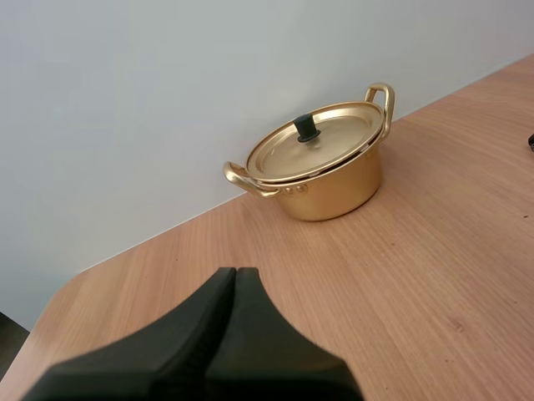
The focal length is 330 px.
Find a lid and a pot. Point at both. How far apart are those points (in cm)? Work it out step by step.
Lid: at (314, 142), depth ≈ 36.3 cm
Pot: at (318, 163), depth ≈ 32.0 cm
Difference in the image plane ≈ 2.8 cm
Depth difference = 36.3 − 32.0 = 4.3 cm
Total distance = √(difference in the image plane² + depth difference²) = √(2.8² + 4.3²) = 5.1 cm
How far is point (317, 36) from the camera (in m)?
0.421
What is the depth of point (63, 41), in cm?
37.2
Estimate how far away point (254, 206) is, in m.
0.459
